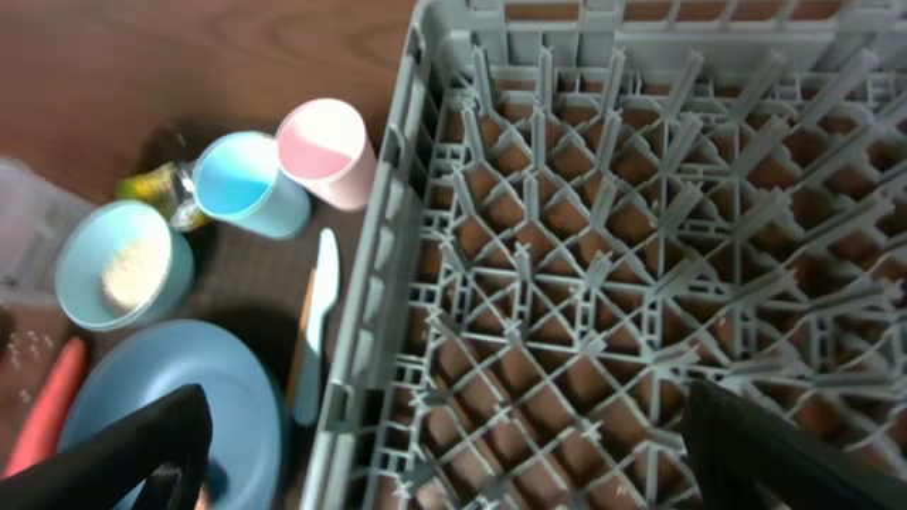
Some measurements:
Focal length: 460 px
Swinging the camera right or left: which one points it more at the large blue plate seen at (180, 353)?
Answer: left
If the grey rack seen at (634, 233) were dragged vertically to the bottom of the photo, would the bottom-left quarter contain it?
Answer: no
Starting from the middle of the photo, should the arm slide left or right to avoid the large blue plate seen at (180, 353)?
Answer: right
